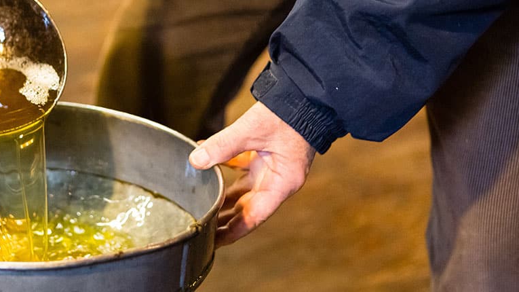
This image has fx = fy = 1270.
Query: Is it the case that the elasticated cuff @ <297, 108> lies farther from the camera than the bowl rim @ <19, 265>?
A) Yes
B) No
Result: A)
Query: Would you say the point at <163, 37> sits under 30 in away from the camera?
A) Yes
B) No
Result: B)
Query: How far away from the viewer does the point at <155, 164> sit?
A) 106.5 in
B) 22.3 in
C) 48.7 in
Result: C)
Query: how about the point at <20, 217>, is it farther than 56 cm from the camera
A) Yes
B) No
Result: A)
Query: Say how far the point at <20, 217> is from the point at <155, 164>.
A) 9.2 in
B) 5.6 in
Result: B)
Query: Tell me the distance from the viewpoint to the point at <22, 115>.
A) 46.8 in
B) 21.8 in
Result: A)
